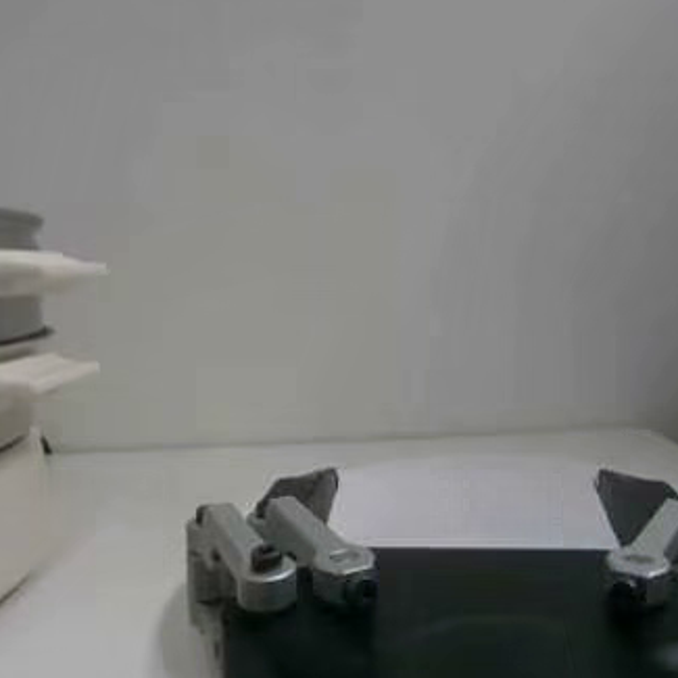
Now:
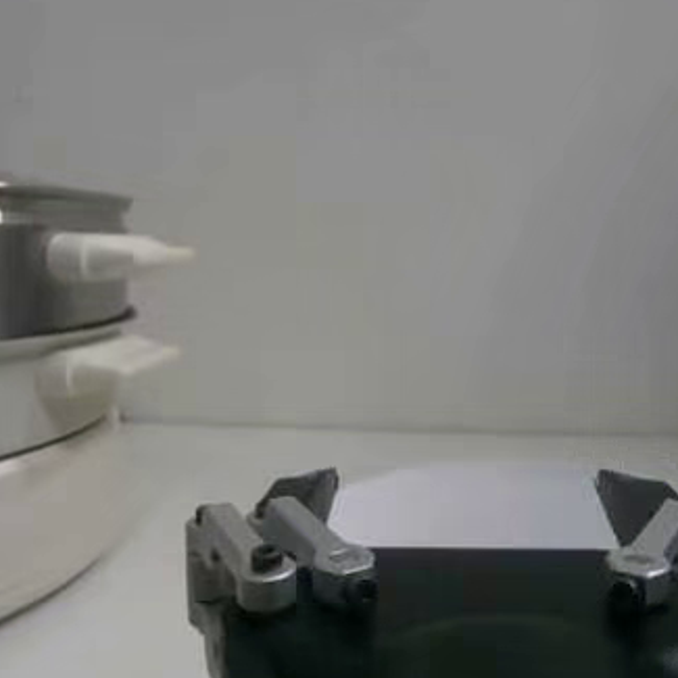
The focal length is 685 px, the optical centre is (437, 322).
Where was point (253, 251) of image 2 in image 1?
[178, 269]
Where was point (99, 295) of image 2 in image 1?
[9, 312]
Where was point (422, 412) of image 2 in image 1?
[358, 420]
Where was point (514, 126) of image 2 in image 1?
[431, 134]
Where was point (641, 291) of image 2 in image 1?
[564, 288]
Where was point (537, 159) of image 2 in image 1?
[456, 166]
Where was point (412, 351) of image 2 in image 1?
[344, 360]
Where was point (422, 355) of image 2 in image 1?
[355, 364]
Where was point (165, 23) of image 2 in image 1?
[75, 45]
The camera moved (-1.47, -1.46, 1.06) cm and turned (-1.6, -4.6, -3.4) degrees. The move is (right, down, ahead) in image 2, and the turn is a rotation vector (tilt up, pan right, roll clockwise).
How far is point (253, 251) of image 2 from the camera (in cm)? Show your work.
Same point in image 1: (178, 269)
Lens distortion: small
With the camera's turn undone = (178, 269) rotated by (1.6, 4.6, 3.4) degrees = (243, 238)
Parallax in y = 238 - 251 = -13 px
Pixels from centre = 238 - 322 = -84 px
Depth = (focal length * move down - pixels from centre * move ahead) / parallax = (685 * (-1.46) - (-84) * 1.06) / (-13) = (-1000.1 - (-89.04)) / (-13) = -911.06 / (-13) = 70.1 cm
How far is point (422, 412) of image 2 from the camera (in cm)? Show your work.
Same point in image 1: (358, 420)
Lens distortion: small
With the camera's turn undone = (358, 420) rotated by (1.6, 4.6, 3.4) degrees = (408, 397)
Parallax in y = 397 - 412 = -15 px
Pixels from centre = 397 - 322 = 75 px
Depth = (focal length * move down - pixels from centre * move ahead) / parallax = (685 * (-1.46) - 75 * 1.06) / (-15) = (-1000.1 - 79.5) / (-15) = -1079.6 / (-15) = 72.0 cm
